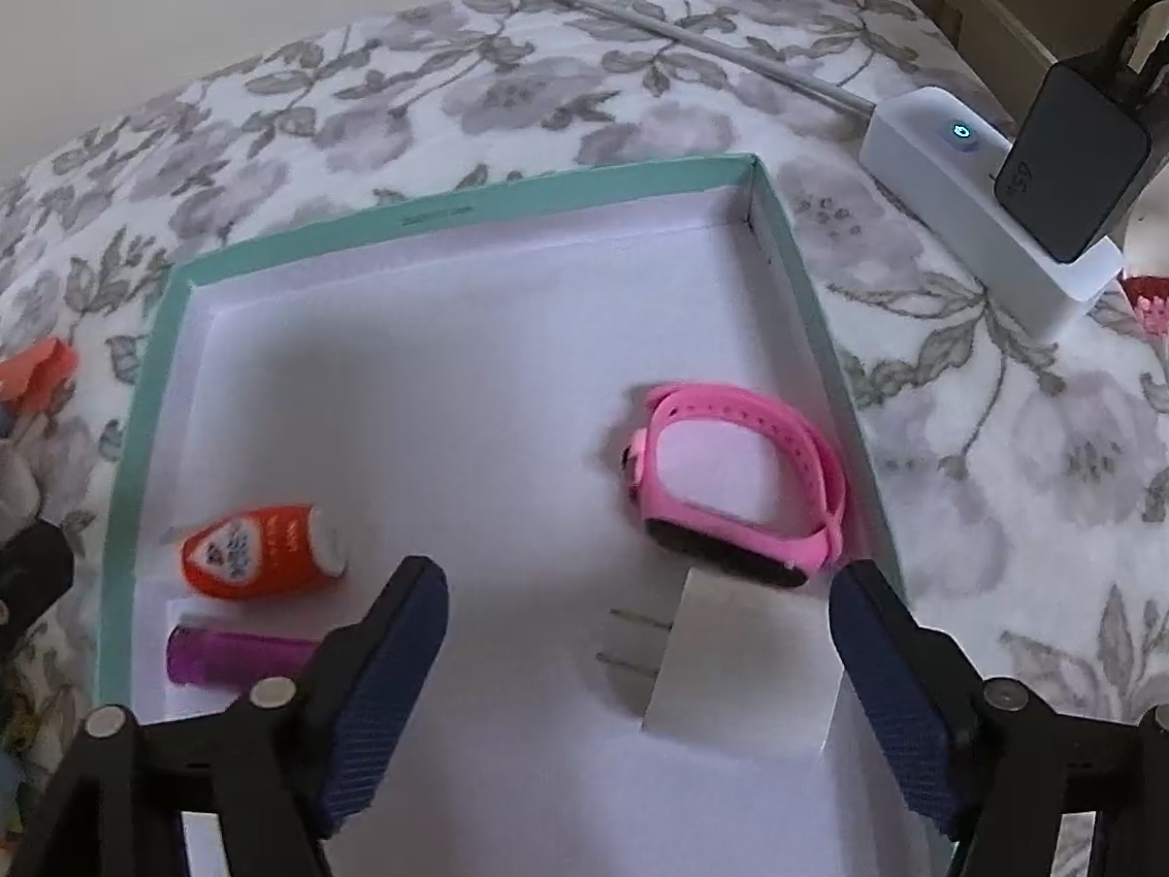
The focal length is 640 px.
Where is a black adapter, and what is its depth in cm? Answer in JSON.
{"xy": [1082, 159], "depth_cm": 15.2}
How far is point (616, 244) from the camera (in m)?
0.224
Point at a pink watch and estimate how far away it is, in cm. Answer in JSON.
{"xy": [699, 531], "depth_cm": 15.4}
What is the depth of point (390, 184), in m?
0.252
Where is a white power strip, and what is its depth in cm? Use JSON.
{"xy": [928, 144], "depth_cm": 21.2}
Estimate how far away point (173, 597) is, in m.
0.162
